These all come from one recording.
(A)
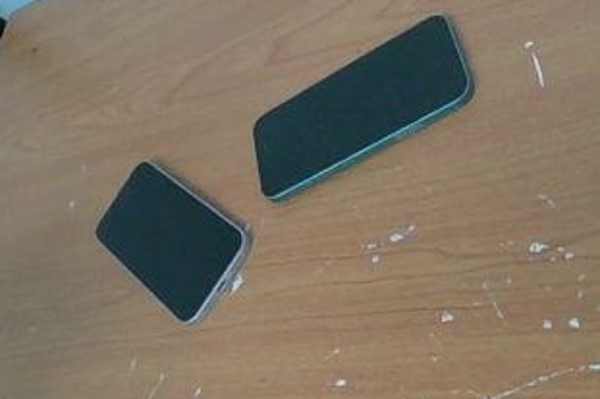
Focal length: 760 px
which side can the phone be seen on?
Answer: right
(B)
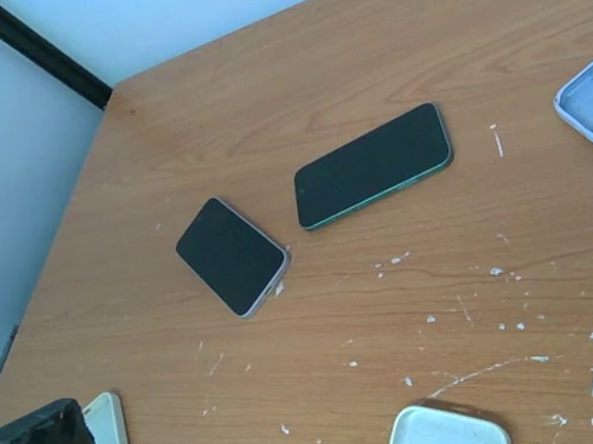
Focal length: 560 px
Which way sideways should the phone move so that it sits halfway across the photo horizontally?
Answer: left
